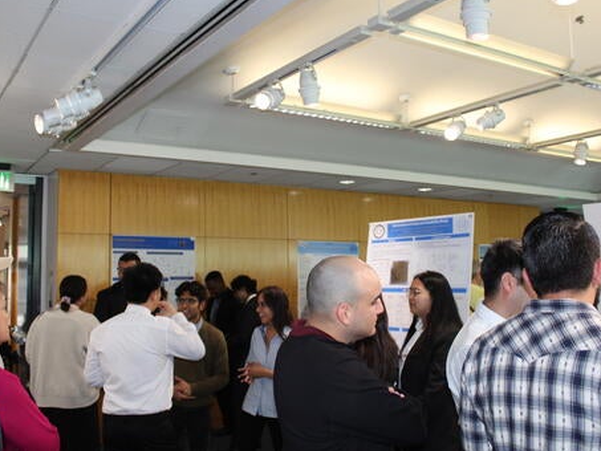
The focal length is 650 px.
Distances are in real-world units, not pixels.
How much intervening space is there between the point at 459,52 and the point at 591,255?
2910mm

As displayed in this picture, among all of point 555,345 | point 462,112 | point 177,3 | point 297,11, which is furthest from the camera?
point 462,112

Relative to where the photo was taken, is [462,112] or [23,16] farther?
[462,112]

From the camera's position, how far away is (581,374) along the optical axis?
1.49m

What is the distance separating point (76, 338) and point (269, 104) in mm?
2233

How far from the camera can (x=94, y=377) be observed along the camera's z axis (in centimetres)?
369

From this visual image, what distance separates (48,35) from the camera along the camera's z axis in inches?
140

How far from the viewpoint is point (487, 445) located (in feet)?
6.00

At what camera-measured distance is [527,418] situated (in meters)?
1.62

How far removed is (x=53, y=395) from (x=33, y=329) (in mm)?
496

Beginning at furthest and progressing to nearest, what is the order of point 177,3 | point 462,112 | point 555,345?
point 462,112
point 177,3
point 555,345

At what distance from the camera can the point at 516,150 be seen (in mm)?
8381

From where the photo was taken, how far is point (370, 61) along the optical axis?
550 cm

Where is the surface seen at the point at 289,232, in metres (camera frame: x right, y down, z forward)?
(-0.14, 0.10, 8.93)

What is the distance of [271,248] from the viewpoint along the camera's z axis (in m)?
8.73

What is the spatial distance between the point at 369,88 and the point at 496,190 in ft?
13.9

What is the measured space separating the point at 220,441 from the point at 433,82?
424cm

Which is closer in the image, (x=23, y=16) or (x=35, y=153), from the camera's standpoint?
(x=23, y=16)

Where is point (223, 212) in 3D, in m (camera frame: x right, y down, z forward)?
(-0.98, -0.16, 8.36)

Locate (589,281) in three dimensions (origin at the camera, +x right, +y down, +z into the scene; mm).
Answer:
(729, 142, 1619)

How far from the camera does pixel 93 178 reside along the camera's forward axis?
295 inches

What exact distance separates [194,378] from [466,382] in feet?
9.71

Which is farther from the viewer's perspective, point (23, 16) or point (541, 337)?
point (23, 16)
